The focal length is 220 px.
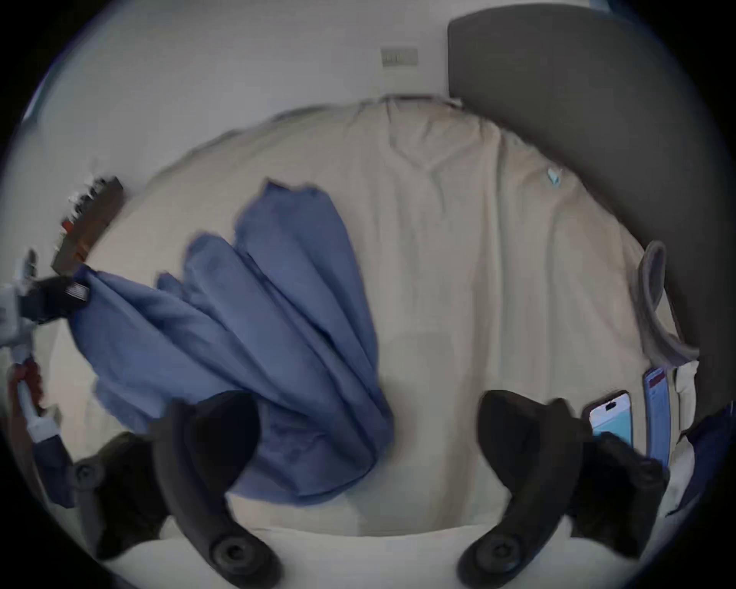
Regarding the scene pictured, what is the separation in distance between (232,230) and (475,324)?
1.106 feet

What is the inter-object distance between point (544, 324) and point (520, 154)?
1.442 feet

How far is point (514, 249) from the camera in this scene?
0.199 metres

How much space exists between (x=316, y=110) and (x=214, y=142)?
0.647 m

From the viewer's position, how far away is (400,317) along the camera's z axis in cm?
17.8

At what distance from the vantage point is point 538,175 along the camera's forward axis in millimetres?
292

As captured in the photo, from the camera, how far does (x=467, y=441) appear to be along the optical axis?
11.8 centimetres

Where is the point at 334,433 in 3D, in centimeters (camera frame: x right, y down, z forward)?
(-2.7, 11.0, 15.0)

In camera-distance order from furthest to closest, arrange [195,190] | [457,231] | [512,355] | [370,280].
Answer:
1. [195,190]
2. [457,231]
3. [370,280]
4. [512,355]

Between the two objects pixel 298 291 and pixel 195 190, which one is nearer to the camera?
pixel 298 291

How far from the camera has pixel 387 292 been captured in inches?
7.60

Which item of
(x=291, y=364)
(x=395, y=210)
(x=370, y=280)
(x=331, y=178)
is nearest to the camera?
(x=291, y=364)

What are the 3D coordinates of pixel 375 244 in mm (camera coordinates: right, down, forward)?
(8, -54, 227)

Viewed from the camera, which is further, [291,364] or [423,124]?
[423,124]

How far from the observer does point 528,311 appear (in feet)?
0.527

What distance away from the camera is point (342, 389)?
0.170 m

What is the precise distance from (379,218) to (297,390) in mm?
204

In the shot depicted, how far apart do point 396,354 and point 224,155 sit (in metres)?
0.880

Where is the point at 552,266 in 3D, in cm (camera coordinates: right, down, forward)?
(20.1, -3.1, 18.2)

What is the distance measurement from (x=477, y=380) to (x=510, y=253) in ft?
0.457

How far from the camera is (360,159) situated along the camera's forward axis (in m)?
0.353

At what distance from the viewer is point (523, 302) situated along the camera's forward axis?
0.166 meters
